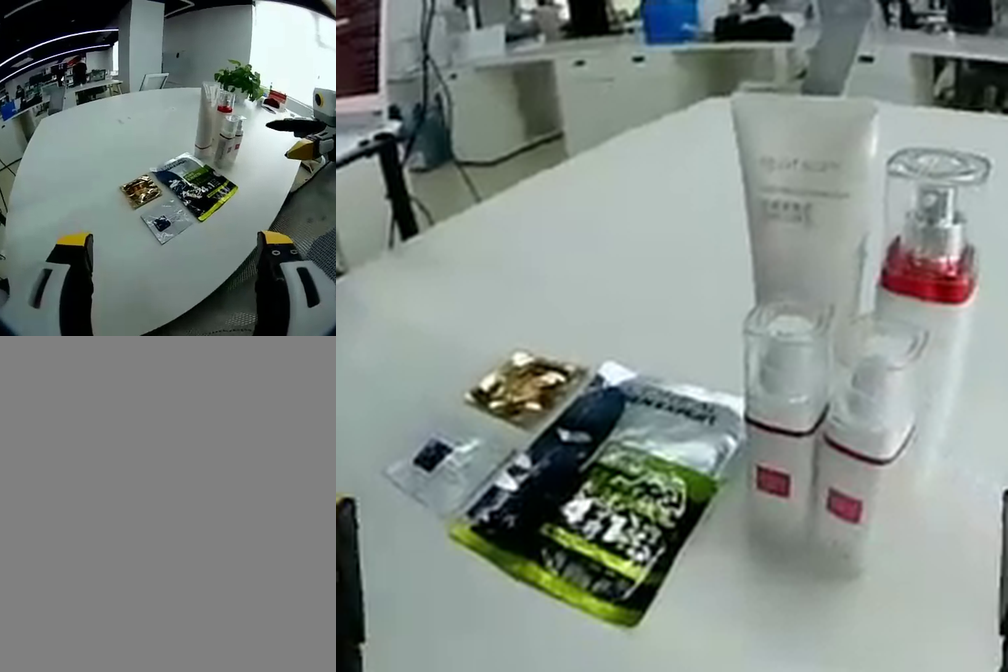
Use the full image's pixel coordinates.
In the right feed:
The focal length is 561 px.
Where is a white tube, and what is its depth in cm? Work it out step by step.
Location: (800, 194)
Opposite edges: (748, 210), (880, 199)
Apparent size = sqrt((880 - 748)**2 + (210 - 199)**2) = 132 px
Physical size ~ 5.4 cm
Distance from the camera = focal length * physical size / apparent size = 561 * 5.4 / 132 = 22.9 cm
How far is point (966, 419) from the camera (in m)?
0.288
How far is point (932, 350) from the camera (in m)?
0.199
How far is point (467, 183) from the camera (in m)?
3.389
